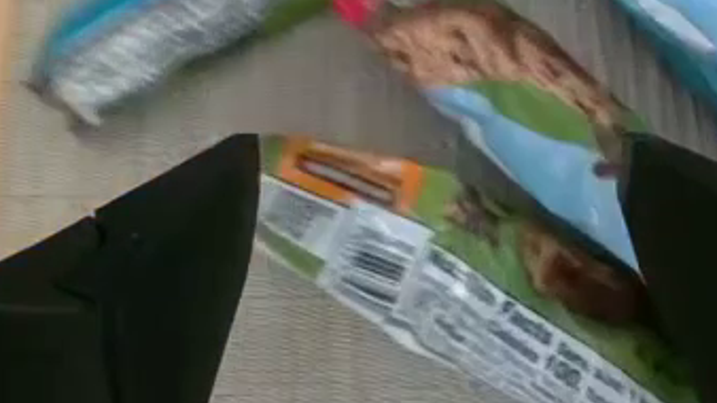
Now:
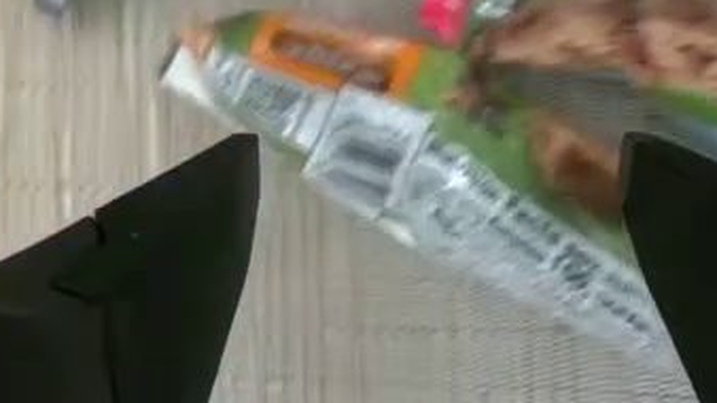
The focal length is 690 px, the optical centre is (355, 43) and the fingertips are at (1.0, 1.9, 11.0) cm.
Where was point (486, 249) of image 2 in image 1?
[484, 351]
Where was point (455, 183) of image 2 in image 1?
[455, 290]
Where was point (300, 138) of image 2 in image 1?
[315, 250]
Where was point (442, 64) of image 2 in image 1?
[440, 183]
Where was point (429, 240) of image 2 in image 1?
[431, 344]
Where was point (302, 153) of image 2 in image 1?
[315, 264]
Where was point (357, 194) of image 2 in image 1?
[365, 301]
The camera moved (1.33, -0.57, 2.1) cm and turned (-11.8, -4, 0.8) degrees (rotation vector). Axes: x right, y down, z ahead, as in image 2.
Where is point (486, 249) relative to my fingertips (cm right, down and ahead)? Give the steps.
Same point in image 1: (484, 351)
Lens distortion: small
With the camera's turn undone = (484, 351) rotated by (11.8, 4, -0.8) degrees = (528, 194)
Disparity in y = 194 - 249 = -55 px
Pixels from centre = 194 - 43 = 151 px
Depth = (focal length * move down - pixels from centre * move ahead) / disparity = (690 * (-0.57) - 151 * 2.1) / (-55) = (-393.3 - 317.1) / (-55) = -710.4 / (-55) = 12.9 cm
Right of the camera = (x - centre x) * depth / focal length = (486 - 355) * 12.9 / 690 = 2.4 cm
Down from the camera = (y - centre y) * depth / focal length = (249 - 43) * 12.9 / 690 = 3.9 cm
Offset = (right, down, depth) - fingertips = (2.4, 3.9, 12.9) - (1.0, 1.9, 11.0) = (1.4, 2.0, 1.9) cm
Between the fingers? no
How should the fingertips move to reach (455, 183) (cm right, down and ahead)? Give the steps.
Same point in image 1: (455, 290)
Lens distortion: small
With the camera's turn undone = (455, 290) rotated by (11.8, 4, -0.8) degrees = (501, 139)
Disparity in x = 501 - 455 = 46 px
Pixels from centre = 501 - 355 = 146 px
Depth = (focal length * move right - pixels from centre * move ahead) / disparity = (690 * 1.33 - 146 * 2.1) / 46 = (917.7 - 306.6) / 46 = 611.1 / 46 = 13.3 cm
Right of the camera = (x - centre x) * depth / focal length = (455 - 355) * 13.3 / 690 = 1.9 cm
Down from the camera = (y - centre y) * depth / focal length = (183 - 43) * 13.3 / 690 = 2.7 cm
Offset = (right, down, depth) - fingertips = (1.9, 2.7, 13.3) - (1.0, 1.9, 11.0) = (0.9, 0.8, 2.3) cm
Between the fingers? no
